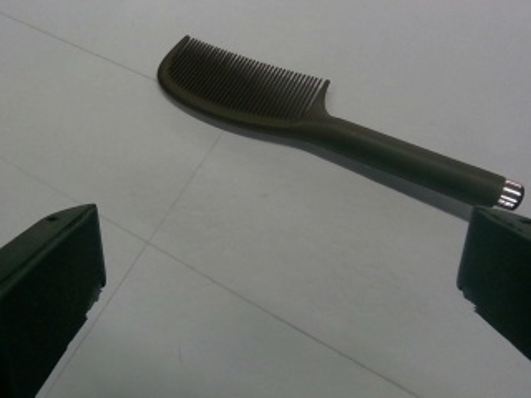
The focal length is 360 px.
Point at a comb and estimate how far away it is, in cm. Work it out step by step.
Location: (263, 97)
Edges: (161, 62), (518, 182)
Size in pixels = √((518 - 161)² + (182 - 62)²) = 377 px
Real size ≈ 21.6 cm
Depth = focal length · real size / size in pixels = 360 · 21.6 / 377 = 20.6 cm
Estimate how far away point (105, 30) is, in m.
0.254
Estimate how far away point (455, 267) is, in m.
0.180
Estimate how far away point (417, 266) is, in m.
0.182
